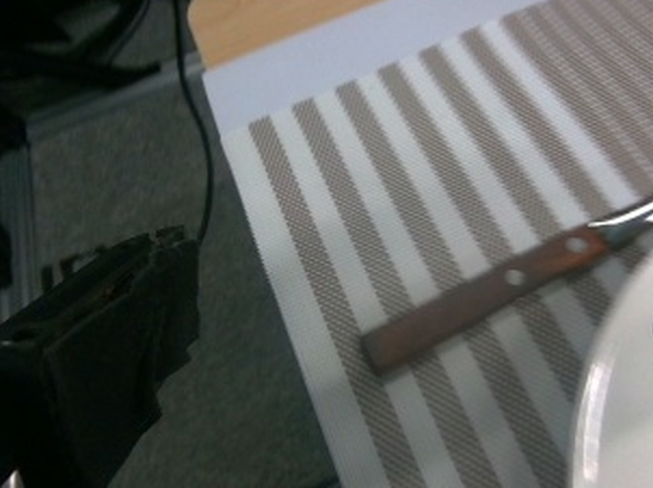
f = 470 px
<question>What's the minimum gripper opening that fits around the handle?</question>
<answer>1.4 cm.</answer>
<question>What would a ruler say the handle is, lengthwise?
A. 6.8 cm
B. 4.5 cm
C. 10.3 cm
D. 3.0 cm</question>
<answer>C</answer>
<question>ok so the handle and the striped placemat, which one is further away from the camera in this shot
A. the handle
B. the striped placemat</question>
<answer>B</answer>
